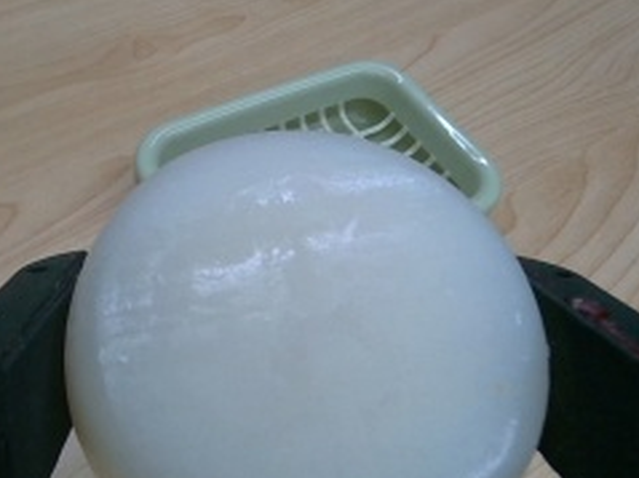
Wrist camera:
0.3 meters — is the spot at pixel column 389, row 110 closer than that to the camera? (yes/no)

yes

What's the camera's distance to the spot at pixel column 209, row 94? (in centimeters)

About 26.3 centimeters.

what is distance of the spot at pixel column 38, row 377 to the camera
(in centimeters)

7.0 centimeters, roughly.

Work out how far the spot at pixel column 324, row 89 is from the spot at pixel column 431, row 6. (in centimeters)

Around 13.8 centimeters.

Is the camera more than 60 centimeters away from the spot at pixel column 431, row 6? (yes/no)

no

